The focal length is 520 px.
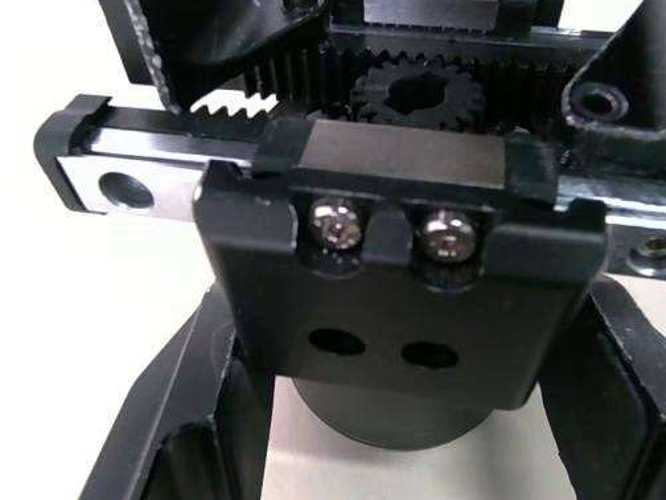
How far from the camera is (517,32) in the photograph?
7.0cm

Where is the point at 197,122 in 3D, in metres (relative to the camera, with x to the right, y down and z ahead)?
(-0.017, -0.016, 0.065)

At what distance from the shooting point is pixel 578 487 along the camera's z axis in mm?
72

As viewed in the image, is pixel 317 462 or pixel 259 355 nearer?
pixel 259 355

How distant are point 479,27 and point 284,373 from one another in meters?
0.05

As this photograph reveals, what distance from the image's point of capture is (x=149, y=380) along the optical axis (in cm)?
6.6

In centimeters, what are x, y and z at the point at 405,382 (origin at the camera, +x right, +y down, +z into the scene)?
(0.9, 1.7, 6.7)

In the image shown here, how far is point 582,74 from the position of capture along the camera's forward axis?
0.06m

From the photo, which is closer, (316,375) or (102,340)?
(316,375)

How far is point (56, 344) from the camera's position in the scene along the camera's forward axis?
0.367 feet

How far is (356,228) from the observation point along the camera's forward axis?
55 mm

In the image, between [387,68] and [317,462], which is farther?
[317,462]

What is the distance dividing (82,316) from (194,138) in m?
0.07

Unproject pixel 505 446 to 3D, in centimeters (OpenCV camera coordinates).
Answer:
(3.2, 3.6, 9.5)

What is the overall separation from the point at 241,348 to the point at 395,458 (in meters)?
0.04

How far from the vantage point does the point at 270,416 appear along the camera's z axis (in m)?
0.08

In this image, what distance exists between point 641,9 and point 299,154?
0.04 metres

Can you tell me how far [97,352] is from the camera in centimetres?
11.0

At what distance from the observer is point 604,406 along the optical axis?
0.07 m

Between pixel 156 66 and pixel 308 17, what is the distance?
0.068 ft
